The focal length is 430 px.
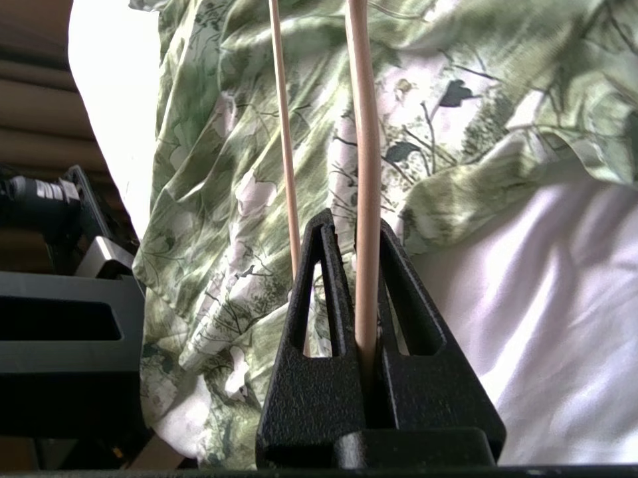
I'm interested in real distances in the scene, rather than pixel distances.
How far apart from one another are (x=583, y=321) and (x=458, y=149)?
4.02 inches

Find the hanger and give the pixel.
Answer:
(366, 165)

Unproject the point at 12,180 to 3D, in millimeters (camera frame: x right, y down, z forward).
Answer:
(-499, -96, 683)

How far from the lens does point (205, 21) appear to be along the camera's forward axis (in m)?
0.364

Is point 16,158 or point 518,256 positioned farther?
point 16,158

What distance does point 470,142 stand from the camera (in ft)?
0.714

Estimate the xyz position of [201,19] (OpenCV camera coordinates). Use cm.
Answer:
(-10.2, -19.0, 36.5)

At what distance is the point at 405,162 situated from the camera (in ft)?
0.840

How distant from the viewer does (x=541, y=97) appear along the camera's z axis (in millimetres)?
180

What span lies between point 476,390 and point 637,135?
12.9cm

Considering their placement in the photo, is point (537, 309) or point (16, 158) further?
point (16, 158)

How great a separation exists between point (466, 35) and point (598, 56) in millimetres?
70

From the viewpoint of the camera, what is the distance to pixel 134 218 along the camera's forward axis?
0.570 metres

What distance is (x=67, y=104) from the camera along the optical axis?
4.559 ft

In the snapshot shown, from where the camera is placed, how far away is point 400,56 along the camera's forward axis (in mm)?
260

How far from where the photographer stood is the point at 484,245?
21.5 cm

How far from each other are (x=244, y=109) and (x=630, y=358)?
1.041 ft

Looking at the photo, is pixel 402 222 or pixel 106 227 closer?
pixel 402 222
